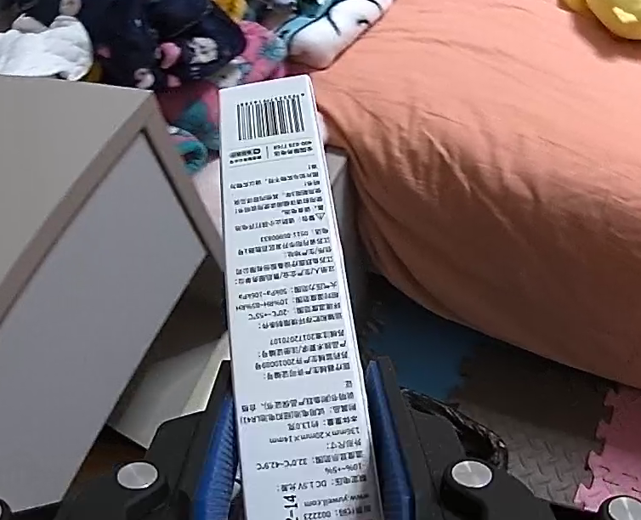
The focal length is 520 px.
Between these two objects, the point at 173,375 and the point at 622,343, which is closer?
the point at 173,375

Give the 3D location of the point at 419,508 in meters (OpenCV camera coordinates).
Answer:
(0.015, 0.038, 0.073)

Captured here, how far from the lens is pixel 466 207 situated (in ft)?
2.217

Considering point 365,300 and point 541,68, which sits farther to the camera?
point 365,300

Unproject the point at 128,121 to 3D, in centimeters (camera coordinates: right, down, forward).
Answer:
(-12.5, -9.1, 31.7)

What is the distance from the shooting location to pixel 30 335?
0.943 ft

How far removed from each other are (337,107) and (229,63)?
0.164 meters

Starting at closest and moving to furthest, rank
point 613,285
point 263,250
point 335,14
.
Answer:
point 263,250 → point 613,285 → point 335,14

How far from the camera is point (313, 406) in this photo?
0.101 meters

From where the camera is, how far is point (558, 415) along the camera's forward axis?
2.811 feet

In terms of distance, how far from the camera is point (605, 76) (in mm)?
675

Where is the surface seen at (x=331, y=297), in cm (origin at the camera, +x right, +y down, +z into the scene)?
(0.2, 0.8, 11.1)

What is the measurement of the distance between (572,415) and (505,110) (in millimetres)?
566

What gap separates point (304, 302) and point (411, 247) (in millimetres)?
685

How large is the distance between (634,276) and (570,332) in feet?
0.583

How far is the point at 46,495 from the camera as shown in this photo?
0.330 meters

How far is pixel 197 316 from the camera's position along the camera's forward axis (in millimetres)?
594

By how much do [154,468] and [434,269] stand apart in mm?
746

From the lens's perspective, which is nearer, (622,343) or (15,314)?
(15,314)

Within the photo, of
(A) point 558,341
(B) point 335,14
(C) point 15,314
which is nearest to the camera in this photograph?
(C) point 15,314

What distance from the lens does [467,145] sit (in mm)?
653

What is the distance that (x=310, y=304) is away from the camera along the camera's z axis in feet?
0.363

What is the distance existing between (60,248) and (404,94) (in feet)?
1.741
